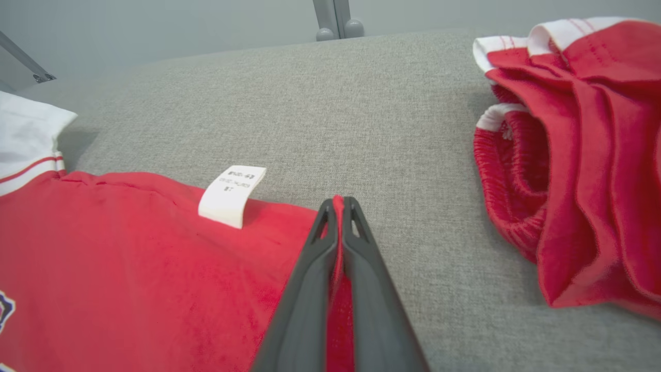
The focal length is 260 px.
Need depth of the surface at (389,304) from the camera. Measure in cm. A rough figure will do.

Along the camera's viewing axis, the surface at (389,304) is 6 centimetres out.

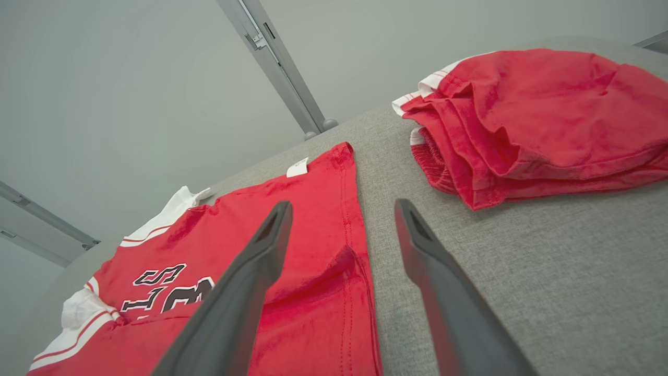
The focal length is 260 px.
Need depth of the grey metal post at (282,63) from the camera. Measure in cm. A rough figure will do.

Along the camera's viewing axis, the grey metal post at (282,63) is 59 centimetres out.

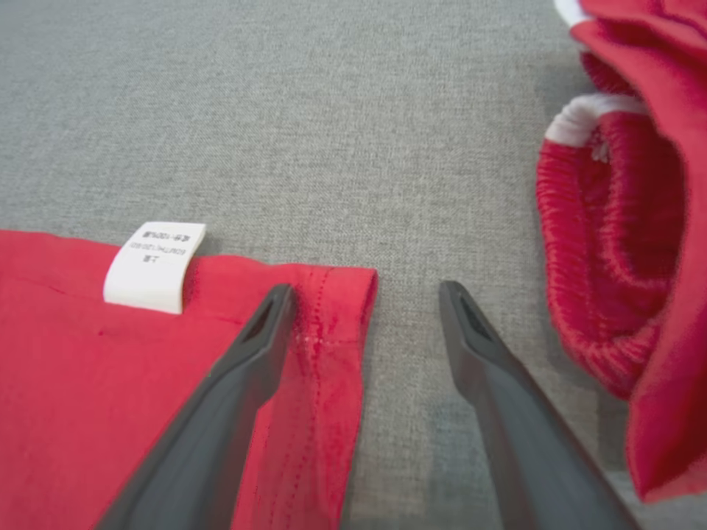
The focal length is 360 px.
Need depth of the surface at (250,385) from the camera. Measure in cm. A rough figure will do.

Along the camera's viewing axis, the surface at (250,385) is 7 centimetres out.

